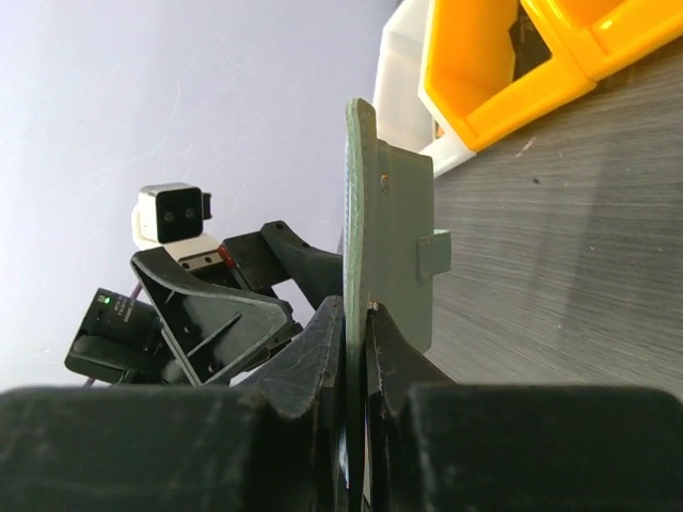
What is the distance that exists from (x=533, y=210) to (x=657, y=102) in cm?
10.4

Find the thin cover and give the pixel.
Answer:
(395, 245)

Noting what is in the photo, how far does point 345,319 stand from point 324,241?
72.5cm

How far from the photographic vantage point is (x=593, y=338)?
0.853ft

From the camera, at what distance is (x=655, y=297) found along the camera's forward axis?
229 mm

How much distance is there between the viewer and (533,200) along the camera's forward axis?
1.093ft

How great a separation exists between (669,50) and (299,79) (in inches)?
24.51

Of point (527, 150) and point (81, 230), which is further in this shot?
point (81, 230)

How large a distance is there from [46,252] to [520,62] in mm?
711

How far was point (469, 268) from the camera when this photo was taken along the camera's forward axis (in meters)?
0.395

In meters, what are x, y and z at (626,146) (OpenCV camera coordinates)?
(0.169, -0.065, 0.264)

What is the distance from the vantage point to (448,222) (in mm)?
442

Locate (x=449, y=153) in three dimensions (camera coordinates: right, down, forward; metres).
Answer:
(0.093, -0.089, 0.393)

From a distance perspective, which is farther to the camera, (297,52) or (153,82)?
(297,52)

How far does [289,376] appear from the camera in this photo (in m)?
0.084

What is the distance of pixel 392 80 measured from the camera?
48.2 cm

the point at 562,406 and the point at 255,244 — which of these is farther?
the point at 255,244

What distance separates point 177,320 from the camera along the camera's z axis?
0.981 ft
